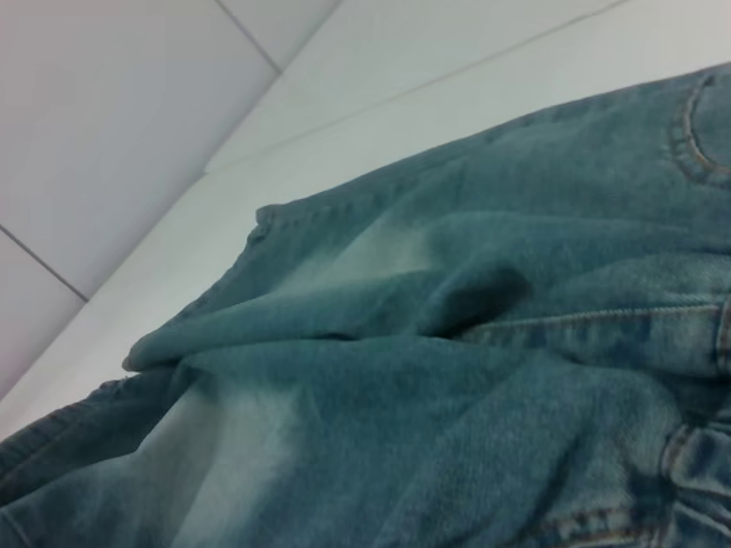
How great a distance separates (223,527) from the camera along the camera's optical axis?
1.189 ft

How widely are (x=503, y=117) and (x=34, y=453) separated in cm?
33.8

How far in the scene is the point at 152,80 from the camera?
986 mm

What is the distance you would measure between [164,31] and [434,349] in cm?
79.2

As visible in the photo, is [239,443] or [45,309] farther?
[45,309]

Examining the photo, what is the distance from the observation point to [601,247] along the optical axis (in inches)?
10.96

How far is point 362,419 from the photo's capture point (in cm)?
33.8

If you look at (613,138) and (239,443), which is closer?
(613,138)

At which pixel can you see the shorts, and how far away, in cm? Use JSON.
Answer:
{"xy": [458, 390], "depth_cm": 29.6}

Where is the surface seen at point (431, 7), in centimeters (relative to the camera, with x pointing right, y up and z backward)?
(6.5, 26.3, -83.8)

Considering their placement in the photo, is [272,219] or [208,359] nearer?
[208,359]

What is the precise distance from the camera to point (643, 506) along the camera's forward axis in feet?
0.713

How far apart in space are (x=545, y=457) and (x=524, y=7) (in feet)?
1.594

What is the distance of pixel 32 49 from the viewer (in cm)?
90.6

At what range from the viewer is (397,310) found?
1.249 ft

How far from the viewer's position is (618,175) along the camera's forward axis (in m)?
0.335

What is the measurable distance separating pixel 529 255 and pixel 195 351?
10.20 inches

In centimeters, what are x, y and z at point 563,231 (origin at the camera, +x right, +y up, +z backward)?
(6.9, 1.5, -29.8)
